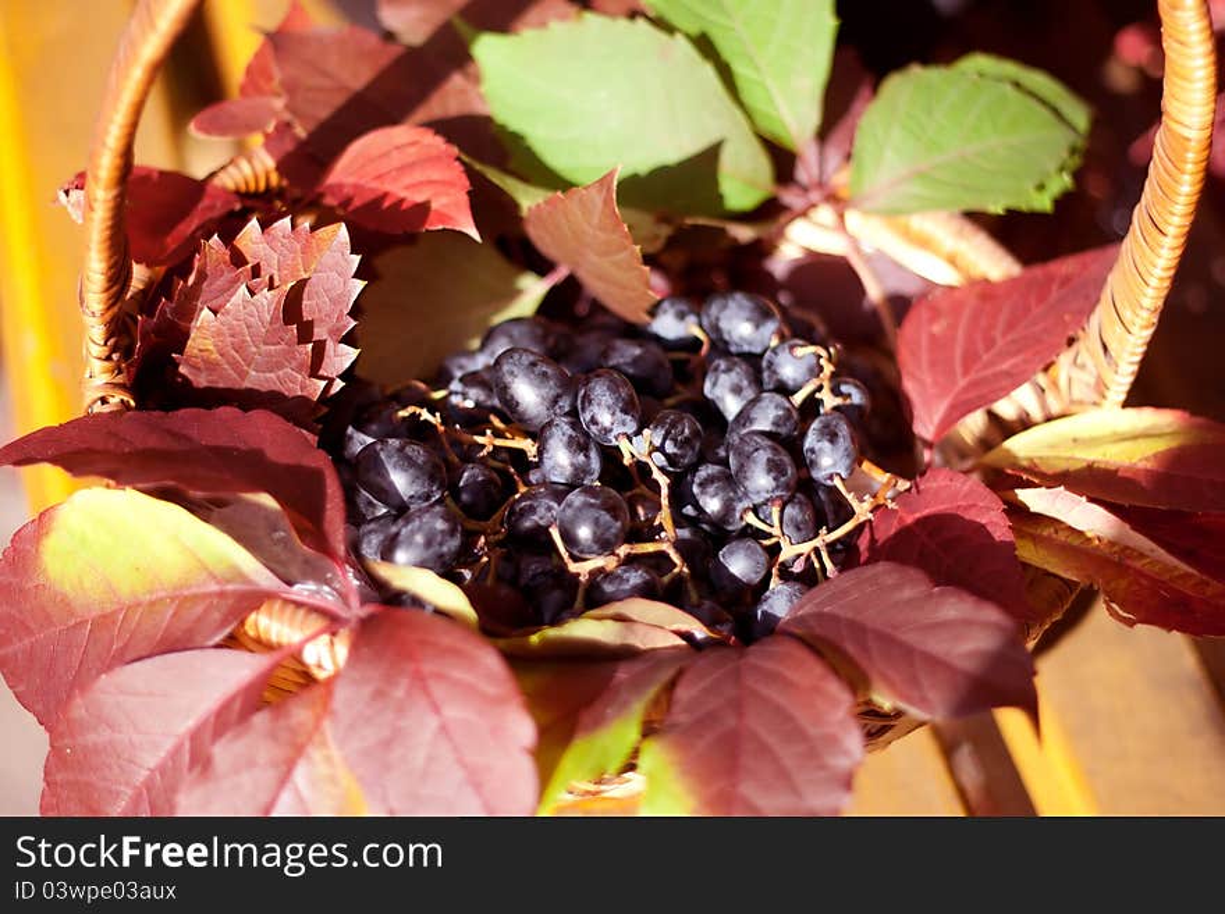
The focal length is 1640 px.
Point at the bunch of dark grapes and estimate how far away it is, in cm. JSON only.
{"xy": [620, 463], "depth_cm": 38.0}
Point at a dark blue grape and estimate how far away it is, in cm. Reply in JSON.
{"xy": [400, 473], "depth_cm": 35.6}
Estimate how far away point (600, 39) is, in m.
0.416
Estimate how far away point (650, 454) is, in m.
0.367
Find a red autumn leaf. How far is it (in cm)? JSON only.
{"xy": [920, 640], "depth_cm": 31.3}
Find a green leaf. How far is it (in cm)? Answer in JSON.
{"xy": [622, 114], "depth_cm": 42.0}
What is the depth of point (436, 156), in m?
0.392
